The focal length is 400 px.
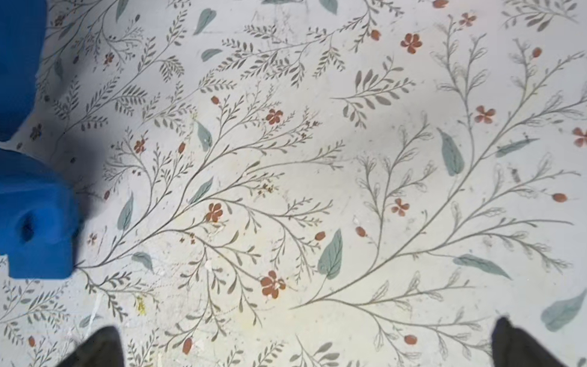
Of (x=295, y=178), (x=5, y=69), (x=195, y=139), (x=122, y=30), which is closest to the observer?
(x=5, y=69)

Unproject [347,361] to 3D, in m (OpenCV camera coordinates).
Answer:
(0.038, 0.109, 0.289)

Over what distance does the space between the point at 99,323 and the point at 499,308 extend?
0.312 metres

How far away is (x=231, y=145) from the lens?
14.13 inches

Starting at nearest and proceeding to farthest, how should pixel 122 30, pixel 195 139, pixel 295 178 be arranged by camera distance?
1. pixel 295 178
2. pixel 195 139
3. pixel 122 30

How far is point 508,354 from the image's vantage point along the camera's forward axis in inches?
3.58

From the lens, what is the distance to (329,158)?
323 millimetres

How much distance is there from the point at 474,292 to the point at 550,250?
0.175 ft

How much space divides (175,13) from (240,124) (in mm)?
158

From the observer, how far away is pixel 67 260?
382 millimetres

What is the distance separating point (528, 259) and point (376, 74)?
6.53 inches

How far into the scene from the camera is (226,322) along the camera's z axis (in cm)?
32.7

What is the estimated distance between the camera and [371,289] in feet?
0.958

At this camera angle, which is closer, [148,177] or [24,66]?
[24,66]

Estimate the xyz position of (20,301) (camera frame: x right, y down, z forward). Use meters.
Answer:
(-0.249, 0.096, 0.404)

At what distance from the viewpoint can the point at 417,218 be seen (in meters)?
0.290

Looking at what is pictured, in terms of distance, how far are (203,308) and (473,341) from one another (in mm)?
196

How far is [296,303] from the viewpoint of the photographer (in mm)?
310

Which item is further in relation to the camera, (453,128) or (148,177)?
(148,177)

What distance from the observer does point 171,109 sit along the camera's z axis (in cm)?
39.3

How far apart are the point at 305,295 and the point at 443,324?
0.096 meters

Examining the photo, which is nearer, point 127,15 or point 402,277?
point 402,277

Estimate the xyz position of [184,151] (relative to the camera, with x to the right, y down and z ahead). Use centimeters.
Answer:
(-9.8, -2.9, 37.6)
